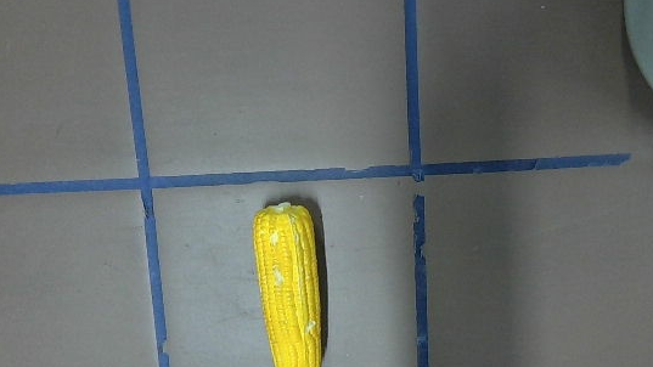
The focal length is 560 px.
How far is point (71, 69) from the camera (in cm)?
48.0
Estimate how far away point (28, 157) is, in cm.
49.3
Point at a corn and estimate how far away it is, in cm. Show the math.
Location: (286, 254)
Edges: (263, 309), (318, 304)
Span in pixels = sqrt((318 - 263)**2 + (309 - 304)**2) = 55 px
True span ~ 4.7 cm
Distance from the camera = focal length * true span / span in pixels = 560 * 4.7 / 55 = 47.9 cm
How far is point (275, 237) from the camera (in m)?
0.455
